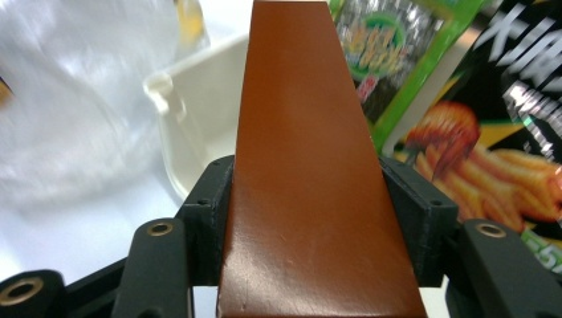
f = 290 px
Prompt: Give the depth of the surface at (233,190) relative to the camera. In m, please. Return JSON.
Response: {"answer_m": 0.086}

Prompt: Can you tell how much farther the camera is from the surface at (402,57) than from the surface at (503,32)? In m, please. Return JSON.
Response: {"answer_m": 0.070}

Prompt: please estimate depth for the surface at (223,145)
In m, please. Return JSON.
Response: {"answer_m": 0.253}

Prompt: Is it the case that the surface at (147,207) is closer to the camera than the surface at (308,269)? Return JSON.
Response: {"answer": false}

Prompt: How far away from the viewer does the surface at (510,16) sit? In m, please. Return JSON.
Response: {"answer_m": 0.139}

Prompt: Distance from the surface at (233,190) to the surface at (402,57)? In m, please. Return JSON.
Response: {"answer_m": 0.183}

